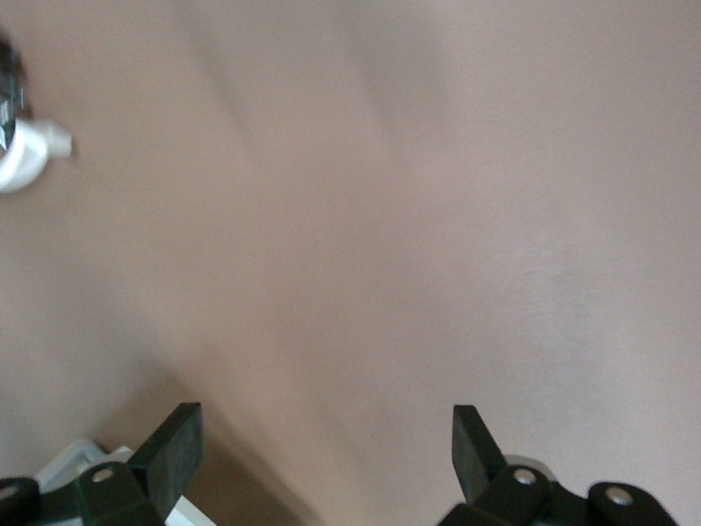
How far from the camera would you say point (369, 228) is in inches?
11.51

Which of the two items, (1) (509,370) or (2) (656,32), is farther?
(1) (509,370)

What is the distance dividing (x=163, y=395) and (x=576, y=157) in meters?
0.40

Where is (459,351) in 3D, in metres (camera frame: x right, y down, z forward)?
(0.078, 0.062, 0.313)

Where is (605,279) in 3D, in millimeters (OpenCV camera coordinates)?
(160, 8, 269)

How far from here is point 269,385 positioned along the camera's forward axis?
1.210 feet

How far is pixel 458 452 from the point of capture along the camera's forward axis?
5.60 inches

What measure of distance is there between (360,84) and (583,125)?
0.430ft

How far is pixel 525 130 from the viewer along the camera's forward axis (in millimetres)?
247

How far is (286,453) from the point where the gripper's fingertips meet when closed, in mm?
264

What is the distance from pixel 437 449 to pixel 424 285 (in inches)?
5.98

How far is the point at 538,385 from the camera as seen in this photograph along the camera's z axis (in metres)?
0.31

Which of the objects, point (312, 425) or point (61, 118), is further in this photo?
point (312, 425)

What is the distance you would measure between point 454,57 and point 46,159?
0.31 metres

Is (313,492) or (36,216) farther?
(313,492)

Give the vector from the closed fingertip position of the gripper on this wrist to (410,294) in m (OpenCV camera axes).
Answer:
(0.051, -0.043, 0.140)

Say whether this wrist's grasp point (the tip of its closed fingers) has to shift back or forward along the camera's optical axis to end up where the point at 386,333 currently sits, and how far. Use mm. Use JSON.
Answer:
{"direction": "forward", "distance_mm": 157}

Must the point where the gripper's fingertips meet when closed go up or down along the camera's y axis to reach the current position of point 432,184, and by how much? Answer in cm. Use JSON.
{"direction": "up", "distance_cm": 11.5}

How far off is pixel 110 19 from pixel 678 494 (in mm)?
525

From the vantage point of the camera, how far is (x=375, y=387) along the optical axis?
343 millimetres

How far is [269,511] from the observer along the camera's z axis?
0.44 m

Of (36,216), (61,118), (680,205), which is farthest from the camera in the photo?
(36,216)

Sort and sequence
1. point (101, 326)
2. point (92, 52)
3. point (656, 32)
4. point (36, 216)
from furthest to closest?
point (101, 326)
point (36, 216)
point (92, 52)
point (656, 32)

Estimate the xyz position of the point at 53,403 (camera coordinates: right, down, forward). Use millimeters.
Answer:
(-321, 145, 449)

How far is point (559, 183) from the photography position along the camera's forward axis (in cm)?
25.3

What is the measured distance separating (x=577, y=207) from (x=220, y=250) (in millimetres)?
250

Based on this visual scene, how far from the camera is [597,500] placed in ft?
0.31
